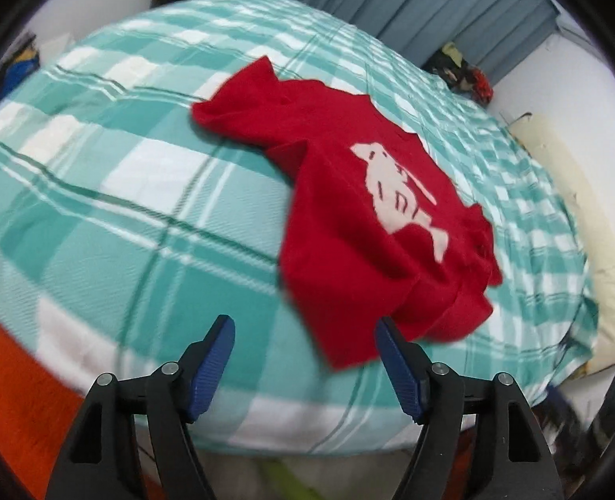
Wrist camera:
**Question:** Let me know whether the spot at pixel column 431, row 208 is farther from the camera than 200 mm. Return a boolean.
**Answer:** True

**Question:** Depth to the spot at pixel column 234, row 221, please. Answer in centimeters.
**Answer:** 18 cm.

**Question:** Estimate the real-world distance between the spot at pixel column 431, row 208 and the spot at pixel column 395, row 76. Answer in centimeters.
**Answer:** 66 cm.

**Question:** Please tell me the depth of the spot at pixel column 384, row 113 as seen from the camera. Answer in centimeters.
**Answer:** 43 cm.

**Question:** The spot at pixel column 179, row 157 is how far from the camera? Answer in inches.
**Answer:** 7 in.

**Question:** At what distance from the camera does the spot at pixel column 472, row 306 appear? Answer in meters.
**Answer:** 0.28 m.

